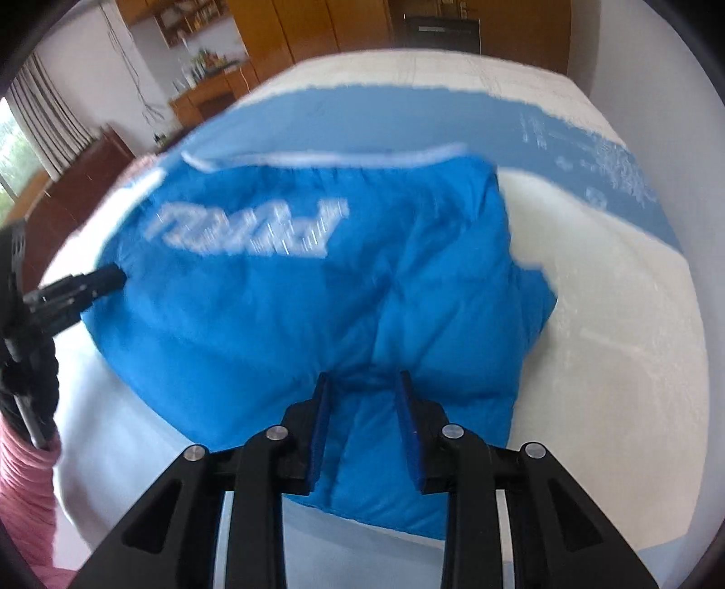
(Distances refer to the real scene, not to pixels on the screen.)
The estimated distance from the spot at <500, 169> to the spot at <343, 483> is 30.8 cm.
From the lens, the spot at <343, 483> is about 10.5 cm away.
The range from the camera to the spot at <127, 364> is 15.0 cm.
